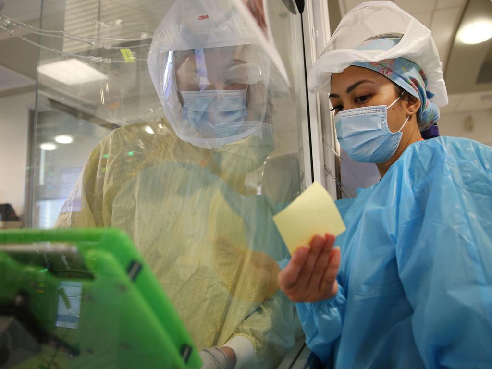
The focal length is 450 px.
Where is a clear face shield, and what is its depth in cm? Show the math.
Location: (215, 93)
Edges: (162, 102), (267, 84)
Size in pixels = √((267 − 162)² + (102 − 84)²) = 107 px
Physical size ≈ 17.4 cm
Depth = focal length × physical size / size in pixels = 450 × 17.4 / 107 = 73.2 cm
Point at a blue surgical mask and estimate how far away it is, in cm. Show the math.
Location: (368, 134)
Edges: (335, 119), (397, 146)
Size in pixels = √((397 − 335)² + (146 − 119)²) = 68 px
Physical size ≈ 13.0 cm
Depth = focal length × physical size / size in pixels = 450 × 13.0 / 68 = 86.0 cm
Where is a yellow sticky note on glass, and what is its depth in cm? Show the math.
Location: (309, 218)
Edges: (281, 235), (334, 202)
Size in pixels = √((334 − 281)² + (235 − 202)²) = 62 px
Physical size ≈ 7.2 cm
Depth = focal length × physical size / size in pixels = 450 × 7.2 / 62 = 52.3 cm
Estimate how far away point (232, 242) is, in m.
0.701
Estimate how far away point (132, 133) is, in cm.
73.3
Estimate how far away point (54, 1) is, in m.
0.898
